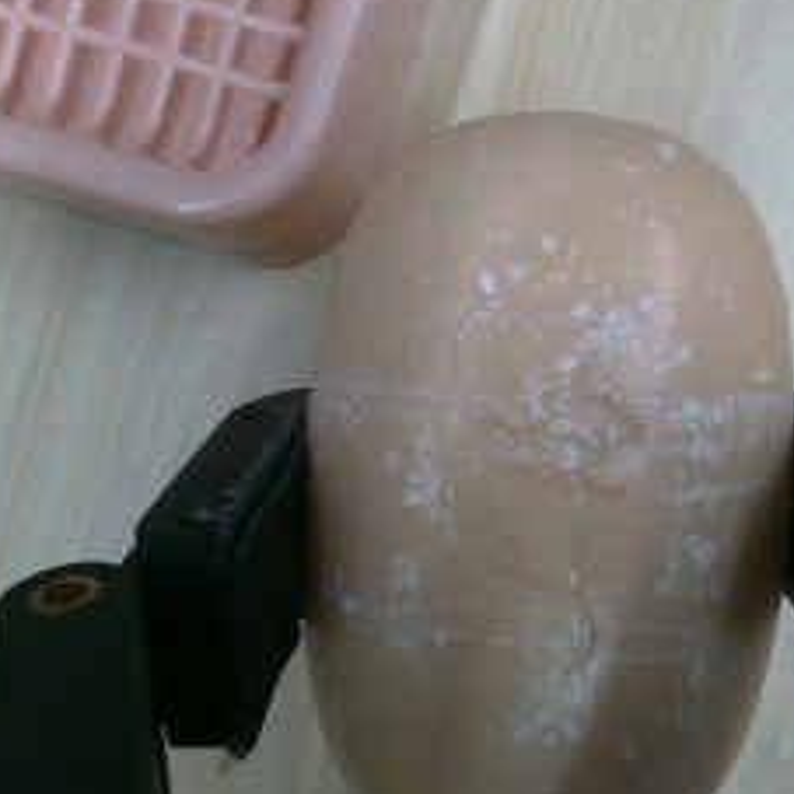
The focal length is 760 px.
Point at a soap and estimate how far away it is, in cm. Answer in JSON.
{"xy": [547, 449], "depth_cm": 7.2}
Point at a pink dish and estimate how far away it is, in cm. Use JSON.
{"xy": [257, 169], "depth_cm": 10.8}
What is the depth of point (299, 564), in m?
0.084
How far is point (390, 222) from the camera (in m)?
0.079
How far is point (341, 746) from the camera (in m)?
0.081
